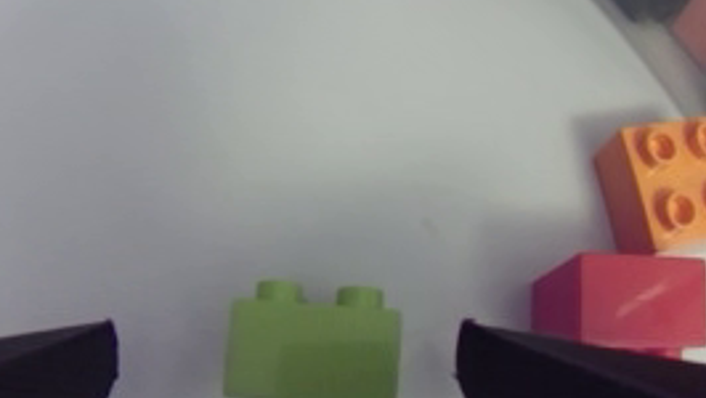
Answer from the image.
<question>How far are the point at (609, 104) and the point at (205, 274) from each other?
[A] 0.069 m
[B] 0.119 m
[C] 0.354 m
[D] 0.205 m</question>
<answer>B</answer>
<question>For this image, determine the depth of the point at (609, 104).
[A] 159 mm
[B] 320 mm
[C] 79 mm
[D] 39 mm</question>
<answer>A</answer>
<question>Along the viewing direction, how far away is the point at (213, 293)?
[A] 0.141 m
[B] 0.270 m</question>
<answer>A</answer>
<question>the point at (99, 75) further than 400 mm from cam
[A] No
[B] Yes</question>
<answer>A</answer>
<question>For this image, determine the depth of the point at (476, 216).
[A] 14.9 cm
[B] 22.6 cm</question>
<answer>A</answer>
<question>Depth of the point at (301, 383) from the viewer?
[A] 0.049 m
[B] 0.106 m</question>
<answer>B</answer>
